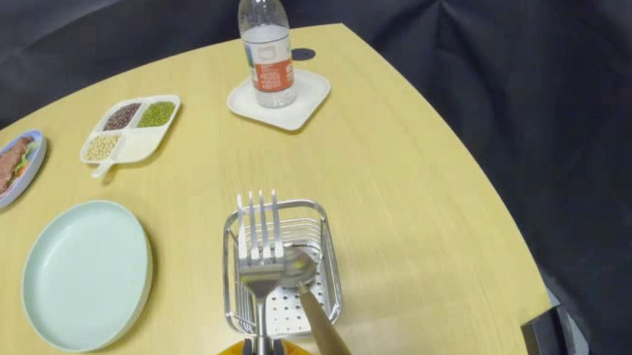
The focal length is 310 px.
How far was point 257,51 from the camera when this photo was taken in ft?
1.164

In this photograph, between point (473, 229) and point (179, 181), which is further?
point (179, 181)

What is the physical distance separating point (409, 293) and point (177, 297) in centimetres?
23.1

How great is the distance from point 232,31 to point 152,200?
24.99 inches

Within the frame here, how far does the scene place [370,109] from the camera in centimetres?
45.0

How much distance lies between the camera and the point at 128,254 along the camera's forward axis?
0.290 m

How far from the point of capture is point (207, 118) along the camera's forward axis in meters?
0.451

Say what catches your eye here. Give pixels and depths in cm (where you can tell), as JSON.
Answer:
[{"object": "white coaster", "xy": [312, 102], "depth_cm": 44.9}, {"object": "water bottle", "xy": [266, 45]}, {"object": "wire cutlery holder", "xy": [322, 227]}, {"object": "spoon", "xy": [312, 294]}, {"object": "pale green plate", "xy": [87, 275], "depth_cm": 27.1}, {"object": "metal fork", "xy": [259, 260]}]

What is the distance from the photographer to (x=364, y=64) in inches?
21.44

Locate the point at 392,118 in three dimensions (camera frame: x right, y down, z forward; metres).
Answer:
(0.113, -0.101, 0.438)

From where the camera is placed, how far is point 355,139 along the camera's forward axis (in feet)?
1.339

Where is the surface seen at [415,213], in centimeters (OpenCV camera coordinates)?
(11.1, 4.4, 33.0)

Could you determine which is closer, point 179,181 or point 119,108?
point 179,181

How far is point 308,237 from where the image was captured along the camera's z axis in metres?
0.278

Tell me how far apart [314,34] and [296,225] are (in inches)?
22.69

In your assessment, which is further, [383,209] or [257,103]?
[257,103]

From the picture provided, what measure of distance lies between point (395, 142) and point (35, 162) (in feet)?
1.949

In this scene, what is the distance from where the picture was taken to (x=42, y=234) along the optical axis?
0.909ft
